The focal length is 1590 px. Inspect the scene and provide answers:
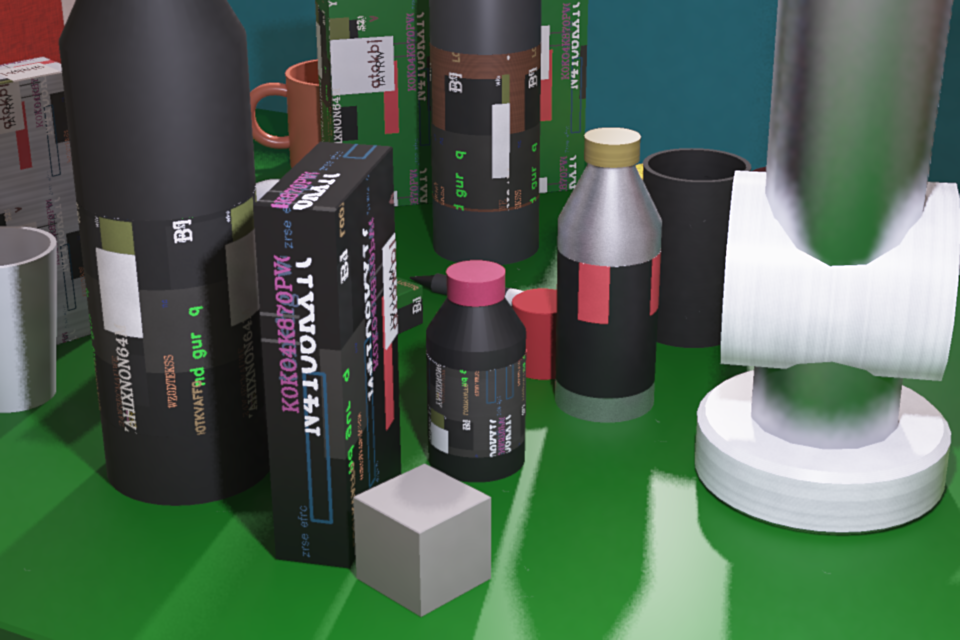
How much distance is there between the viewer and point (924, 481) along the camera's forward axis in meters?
0.79

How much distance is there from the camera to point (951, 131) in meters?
1.42

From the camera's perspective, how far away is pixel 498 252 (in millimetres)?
1110

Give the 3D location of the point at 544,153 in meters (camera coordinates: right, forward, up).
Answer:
(0.050, 1.238, 0.129)

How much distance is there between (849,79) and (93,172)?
0.35m

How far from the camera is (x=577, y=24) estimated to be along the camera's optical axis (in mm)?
1204

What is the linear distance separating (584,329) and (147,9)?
29.8 cm

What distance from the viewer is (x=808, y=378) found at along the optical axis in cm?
78.3

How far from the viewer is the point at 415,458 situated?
85.9 centimetres

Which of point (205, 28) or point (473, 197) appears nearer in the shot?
point (205, 28)

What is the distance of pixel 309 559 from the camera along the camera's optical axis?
76.2 cm

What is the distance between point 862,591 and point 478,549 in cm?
18.0

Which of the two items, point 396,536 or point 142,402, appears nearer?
point 396,536

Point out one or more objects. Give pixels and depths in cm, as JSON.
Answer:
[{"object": "bottle", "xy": [607, 285], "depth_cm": 86.3}, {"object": "block", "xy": [422, 538], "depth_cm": 70.7}]

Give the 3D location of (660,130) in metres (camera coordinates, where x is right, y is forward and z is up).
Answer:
(0.176, 1.553, 0.185)

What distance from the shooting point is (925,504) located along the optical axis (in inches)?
31.31

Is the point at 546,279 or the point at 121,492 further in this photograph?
the point at 546,279

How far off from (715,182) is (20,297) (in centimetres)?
40.4
